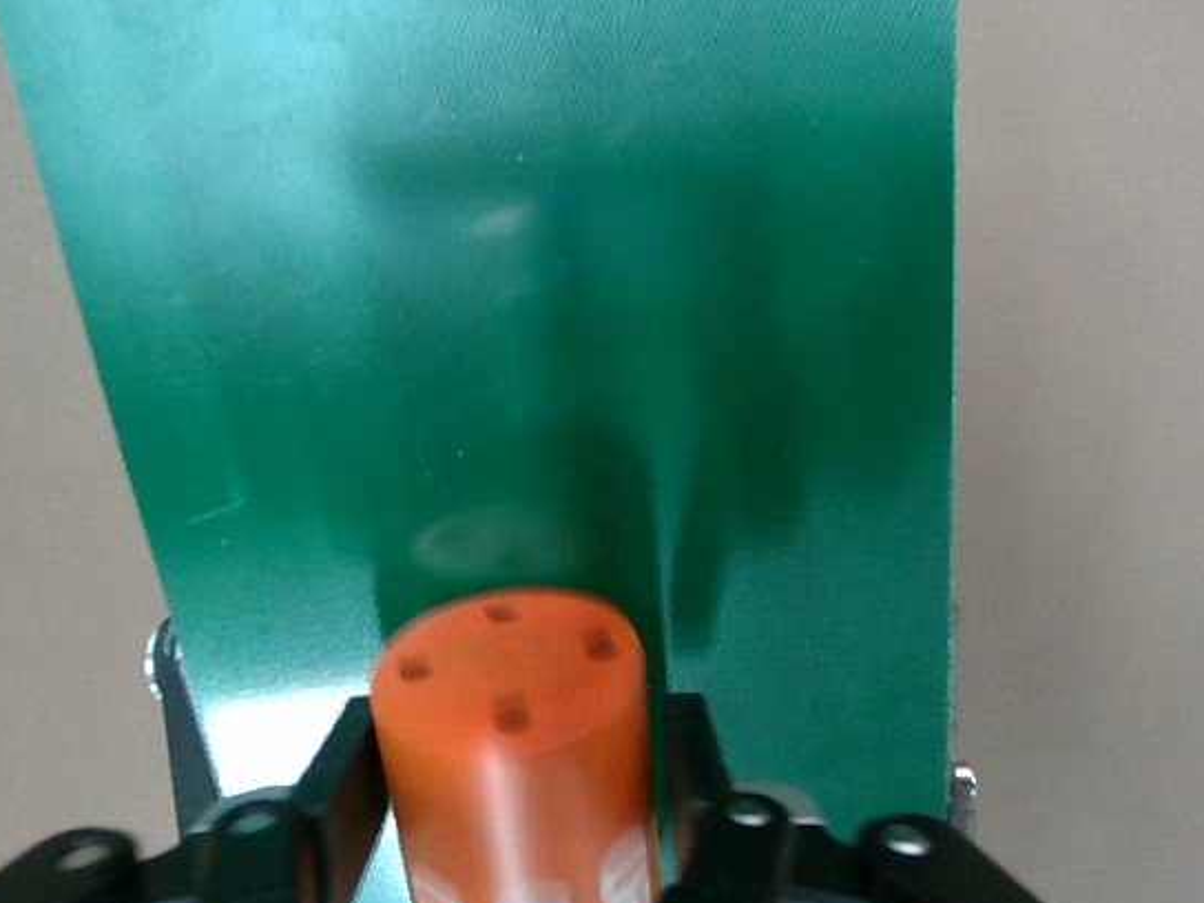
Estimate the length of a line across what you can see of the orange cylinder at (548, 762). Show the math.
Real size ≈ 4.3 cm
Edges: (383, 771), (652, 757)
Size in pixels = sqrt((652 - 383)^2 + (771 - 757)^2) = 269 px
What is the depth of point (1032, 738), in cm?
25.6
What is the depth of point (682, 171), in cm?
13.5
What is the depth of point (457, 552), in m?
0.155
